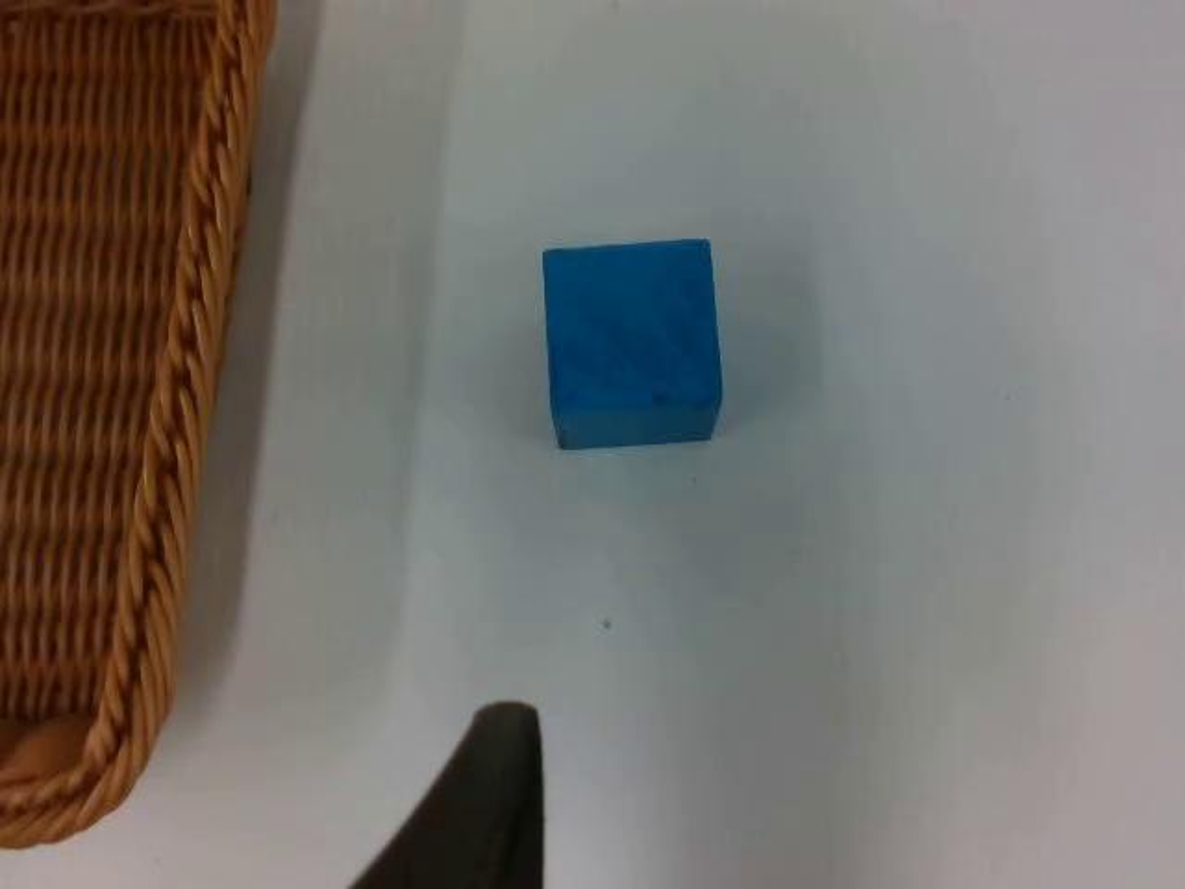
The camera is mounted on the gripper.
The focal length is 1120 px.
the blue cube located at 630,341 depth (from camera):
0.321m
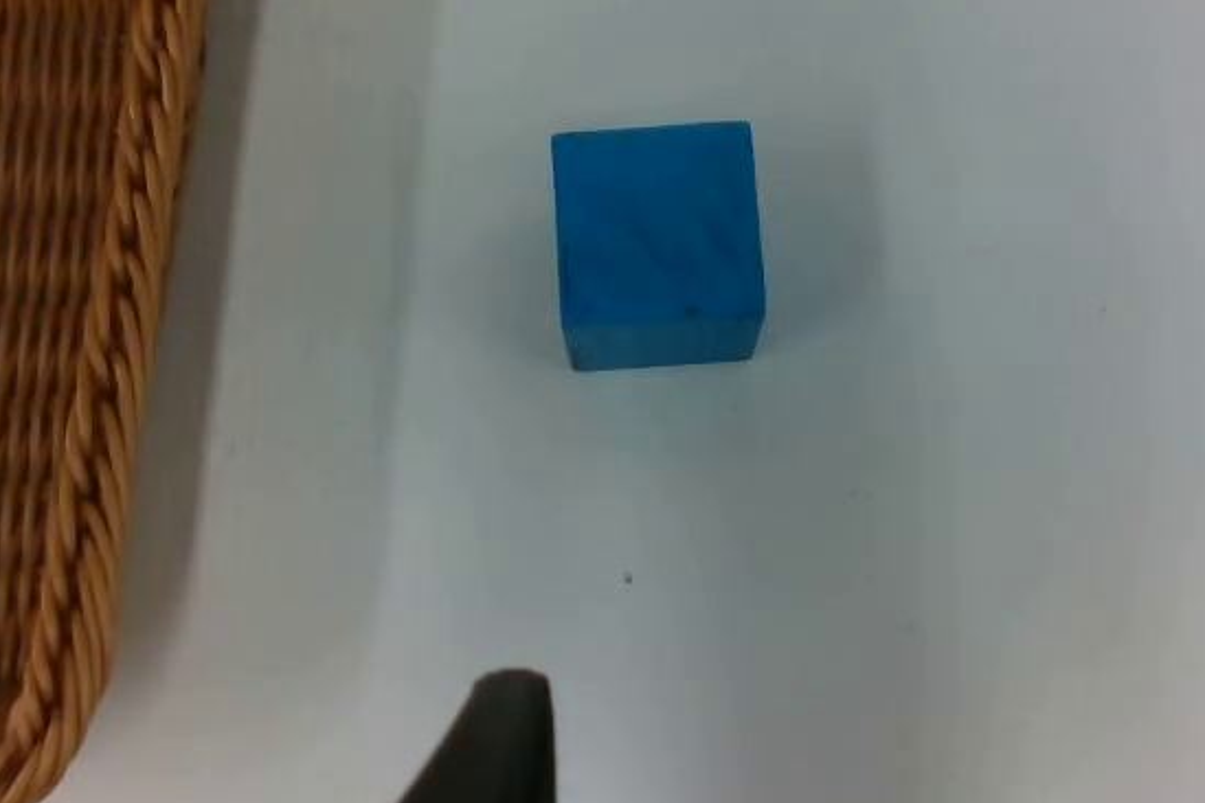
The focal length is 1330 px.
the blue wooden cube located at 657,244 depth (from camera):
0.320m
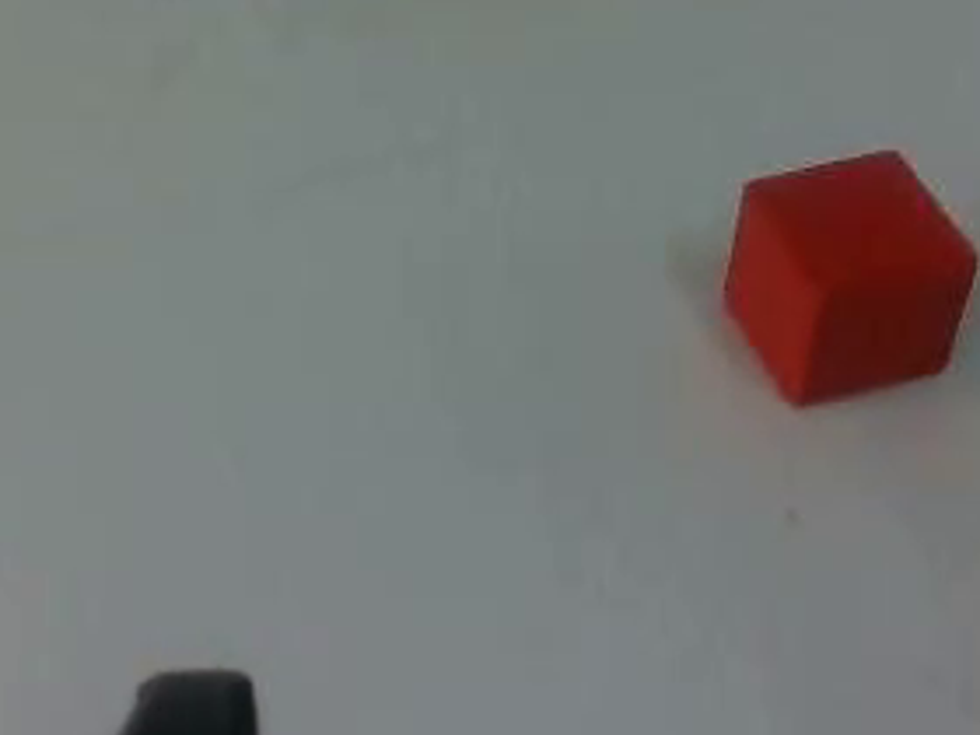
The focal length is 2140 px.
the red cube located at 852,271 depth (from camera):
0.588m
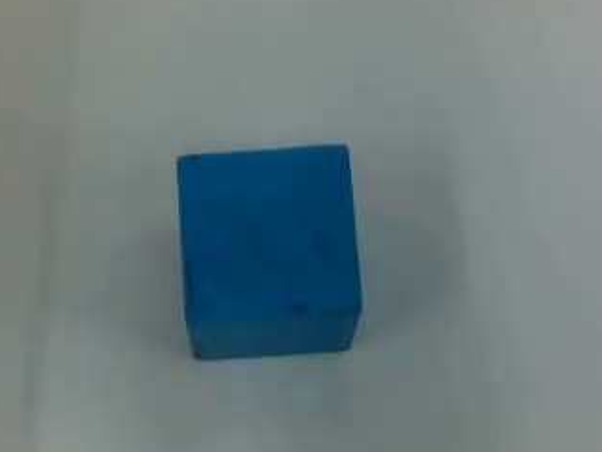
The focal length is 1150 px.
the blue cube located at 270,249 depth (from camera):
0.319m
